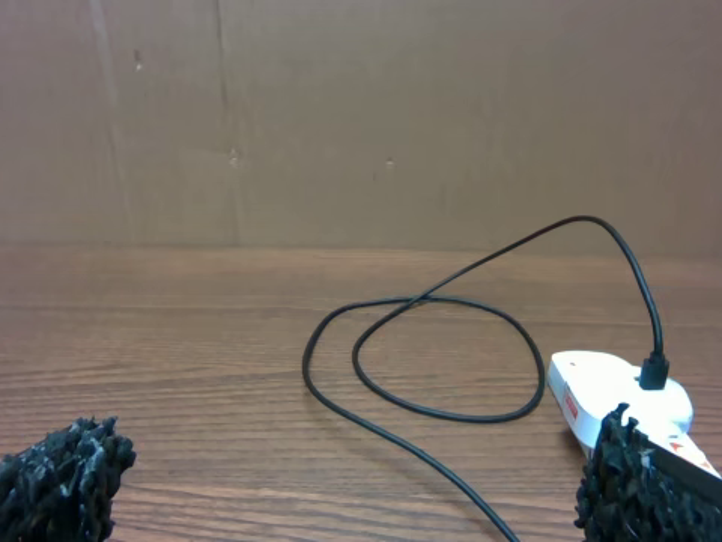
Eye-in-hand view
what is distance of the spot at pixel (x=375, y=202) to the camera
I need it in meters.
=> about 0.615 meters
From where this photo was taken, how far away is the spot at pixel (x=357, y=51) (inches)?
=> about 21.4 inches
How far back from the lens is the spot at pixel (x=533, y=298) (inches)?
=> about 20.6 inches
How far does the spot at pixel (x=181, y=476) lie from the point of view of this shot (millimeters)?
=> about 310 millimeters
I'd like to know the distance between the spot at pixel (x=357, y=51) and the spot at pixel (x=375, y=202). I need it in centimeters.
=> about 17.6 centimeters
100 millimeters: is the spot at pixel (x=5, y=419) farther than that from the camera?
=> yep
